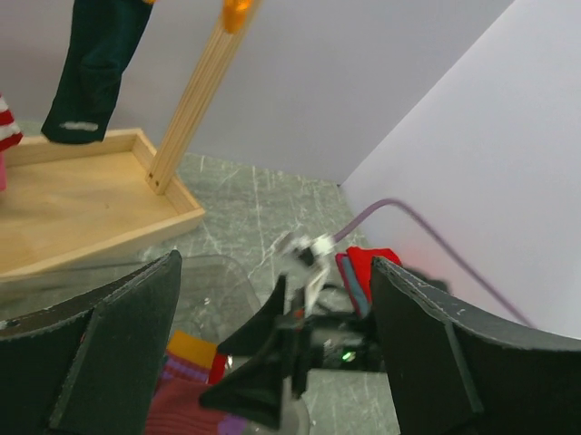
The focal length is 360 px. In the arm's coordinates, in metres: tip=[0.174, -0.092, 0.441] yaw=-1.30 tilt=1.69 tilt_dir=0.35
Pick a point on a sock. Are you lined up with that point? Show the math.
Sock: at (107, 27)
Going straight down, the gripper lands: below the picture
Offset right in the picture ≈ -0.178 m
Offset up in the picture ≈ 0.346 m
Picture right, in the arm's axes = (cos(yaw), sin(yaw)) = (cos(-1.30), sin(-1.30)) = (0.267, -0.964)
Picture up, in the arm's axes = (-sin(yaw), cos(yaw)) = (0.964, 0.267)
Move = offset right · picture right + offset up · picture up = -0.178 · (0.267, -0.964) + 0.346 · (0.964, 0.267) = (0.286, 0.264) m
Goal = tip + move = (0.174, -0.092) + (0.286, 0.264) = (0.460, 0.172) m
Length of the move = √(0.286² + 0.264²) = 0.389 m
Lined up (within 0.02 m)? 0.389 ≥ 0.02, so no
